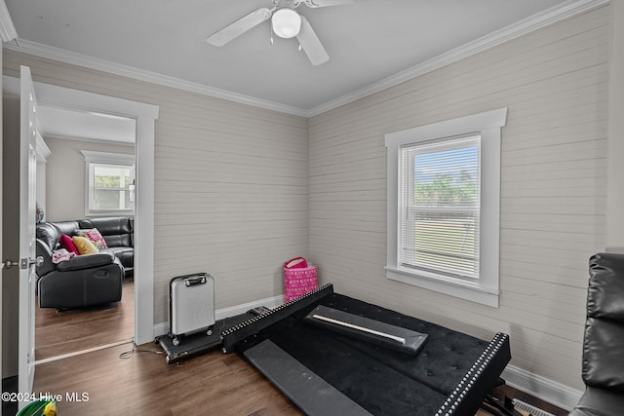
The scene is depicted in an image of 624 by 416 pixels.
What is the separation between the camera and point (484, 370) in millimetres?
1866

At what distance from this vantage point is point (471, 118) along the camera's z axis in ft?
8.39

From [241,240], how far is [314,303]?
1.19m

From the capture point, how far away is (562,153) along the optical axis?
6.93 feet

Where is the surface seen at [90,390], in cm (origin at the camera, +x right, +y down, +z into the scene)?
(-169, 139, 233)

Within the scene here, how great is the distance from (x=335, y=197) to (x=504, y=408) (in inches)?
103

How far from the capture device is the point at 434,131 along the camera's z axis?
2.83 metres

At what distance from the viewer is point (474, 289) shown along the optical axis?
2.55 meters

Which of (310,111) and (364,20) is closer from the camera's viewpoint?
(364,20)

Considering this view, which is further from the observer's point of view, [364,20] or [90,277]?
[90,277]

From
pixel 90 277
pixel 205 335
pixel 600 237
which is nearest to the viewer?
pixel 600 237

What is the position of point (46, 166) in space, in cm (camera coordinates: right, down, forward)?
(-514, -81, 593)

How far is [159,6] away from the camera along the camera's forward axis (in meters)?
2.07

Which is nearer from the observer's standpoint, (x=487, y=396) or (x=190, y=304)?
(x=487, y=396)

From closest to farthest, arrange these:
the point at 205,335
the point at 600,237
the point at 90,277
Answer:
the point at 600,237
the point at 205,335
the point at 90,277

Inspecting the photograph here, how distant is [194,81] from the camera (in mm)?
3301

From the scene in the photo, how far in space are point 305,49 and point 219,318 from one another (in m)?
2.99

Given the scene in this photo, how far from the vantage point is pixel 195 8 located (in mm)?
2098

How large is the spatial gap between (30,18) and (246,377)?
311 centimetres

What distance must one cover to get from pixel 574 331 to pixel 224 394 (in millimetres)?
2483

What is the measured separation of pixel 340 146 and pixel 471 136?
1.62 metres

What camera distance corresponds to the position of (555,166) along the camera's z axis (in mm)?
2145

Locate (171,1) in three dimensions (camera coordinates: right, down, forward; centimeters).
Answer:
(-93, -136, 202)
